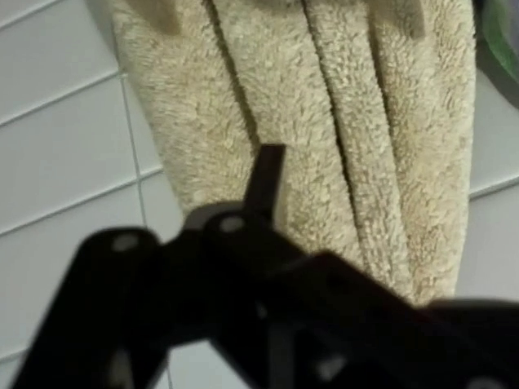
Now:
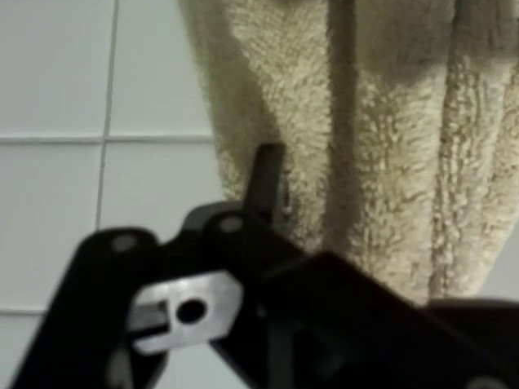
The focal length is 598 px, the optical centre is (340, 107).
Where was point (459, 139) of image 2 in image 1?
[369, 221]
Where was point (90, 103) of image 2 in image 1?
hidden
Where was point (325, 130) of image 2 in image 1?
hidden
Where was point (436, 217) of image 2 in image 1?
hidden
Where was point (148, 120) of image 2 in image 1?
hidden
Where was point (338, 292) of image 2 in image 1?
on the gripper
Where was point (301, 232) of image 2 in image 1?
hidden
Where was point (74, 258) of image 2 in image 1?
on the gripper
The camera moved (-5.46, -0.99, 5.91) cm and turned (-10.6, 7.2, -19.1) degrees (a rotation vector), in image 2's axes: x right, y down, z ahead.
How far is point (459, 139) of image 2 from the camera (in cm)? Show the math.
Match in image 1: (369, 221)
Lens distortion: small
With the camera's turn undone = (369, 221) rotated by (10.6, -7.2, 19.1) degrees = (275, 102)
Disparity in x = 275 - 459 = -184 px
Pixels from centre = 275 - 340 = -65 px
Depth = (focal length * move right - pixels from centre * move ahead) / disparity = (598 * (-5.46) - (-65) * 5.91) / (-184) = (-3265.08 - (-384.15)) / (-184) = -2880.93 / (-184) = 15.7 cm
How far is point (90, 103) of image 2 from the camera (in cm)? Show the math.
Match in image 1: hidden, so can't triangulate
Estimated depth: about 26.5 cm
